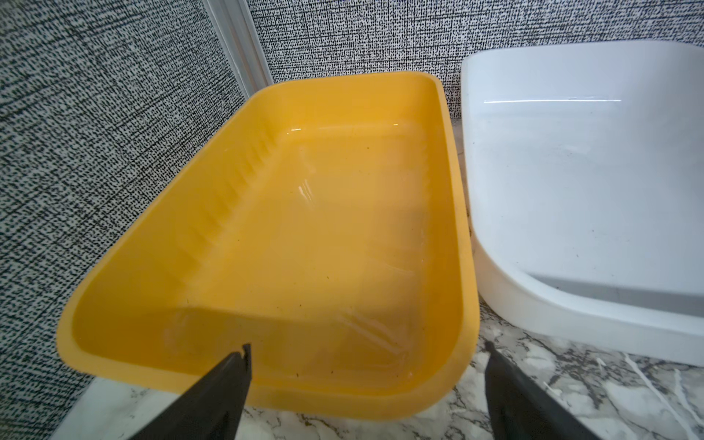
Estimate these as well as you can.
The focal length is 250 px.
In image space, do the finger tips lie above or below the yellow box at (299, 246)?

below

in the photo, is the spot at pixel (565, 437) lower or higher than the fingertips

lower

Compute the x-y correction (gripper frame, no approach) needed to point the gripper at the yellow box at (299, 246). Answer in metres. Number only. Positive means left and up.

[+0.057, -0.037]

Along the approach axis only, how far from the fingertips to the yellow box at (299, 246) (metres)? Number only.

0.139

